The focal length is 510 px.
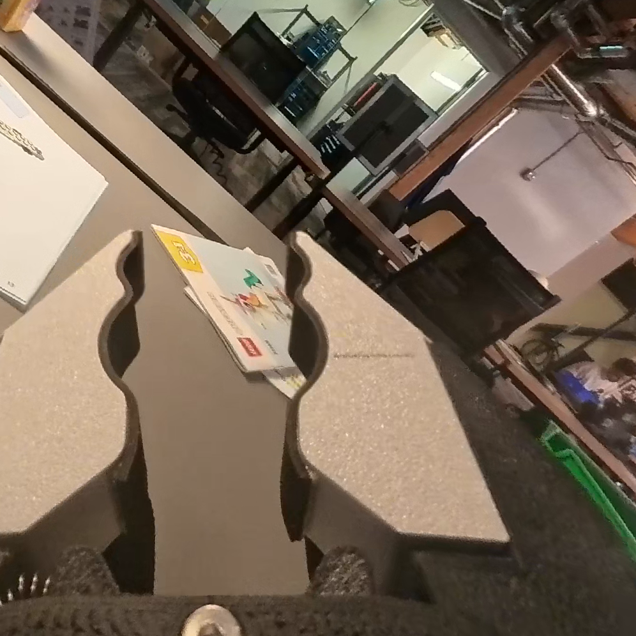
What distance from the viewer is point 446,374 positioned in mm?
94

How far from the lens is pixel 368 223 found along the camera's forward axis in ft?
7.816

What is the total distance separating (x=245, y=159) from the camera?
14.465ft

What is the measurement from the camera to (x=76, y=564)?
0.057 meters

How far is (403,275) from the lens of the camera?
6.879ft

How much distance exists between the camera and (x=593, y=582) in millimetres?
68

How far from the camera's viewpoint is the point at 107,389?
80 millimetres

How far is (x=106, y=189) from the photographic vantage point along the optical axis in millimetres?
323
